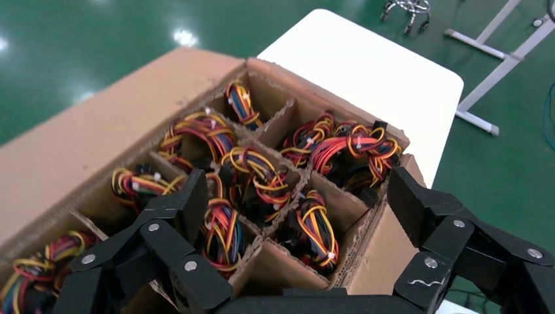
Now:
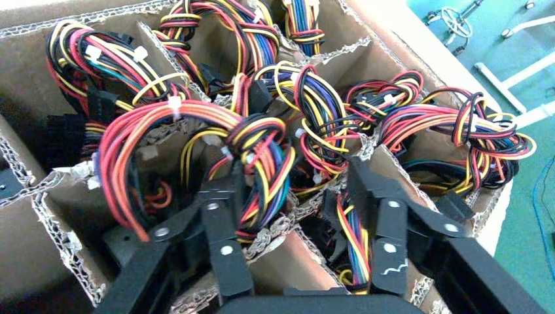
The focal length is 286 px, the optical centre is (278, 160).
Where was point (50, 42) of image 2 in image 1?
[112, 184]
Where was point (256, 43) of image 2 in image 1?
[218, 139]
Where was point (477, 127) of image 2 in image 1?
[361, 144]
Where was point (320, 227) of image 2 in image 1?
[288, 234]
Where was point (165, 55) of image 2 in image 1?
[169, 166]
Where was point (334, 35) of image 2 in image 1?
[273, 101]
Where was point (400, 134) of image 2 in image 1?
[322, 161]
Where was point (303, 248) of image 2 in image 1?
[274, 249]
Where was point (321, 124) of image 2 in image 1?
[263, 178]
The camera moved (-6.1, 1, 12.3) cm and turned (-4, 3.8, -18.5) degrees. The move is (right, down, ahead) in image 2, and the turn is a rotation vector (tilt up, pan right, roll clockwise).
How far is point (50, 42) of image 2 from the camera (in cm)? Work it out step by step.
Match in image 1: (112, 184)
Lens distortion: small
Corrected for the turn = (112, 184) rotated by (4, -3.8, 18.5) degrees = (90, 105)
Parallax in y = 105 − 42 = 63 px
Pixels from centre = 105 − 160 = -55 px
Depth = (focal length × move down − pixels from centre × move ahead) ÷ parallax = (286 × 1 − (-55) × 12.3) ÷ 63 = (286 − (-676.5)) ÷ 63 = 962.5 ÷ 63 = 15.3 cm
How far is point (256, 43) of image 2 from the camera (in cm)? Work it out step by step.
Match in image 1: (218, 139)
Lens distortion: small
Corrected for the turn = (218, 139) rotated by (4, -3.8, 18.5) degrees = (211, 97)
Parallax in y = 97 − 43 = 54 px
Pixels from centre = 97 − 160 = -63 px
Depth = (focal length × move down − pixels from centre × move ahead) ÷ parallax = (286 × 1 − (-63) × 12.3) ÷ 54 = (286 − (-774.9)) ÷ 54 = 1060.9 ÷ 54 = 19.6 cm
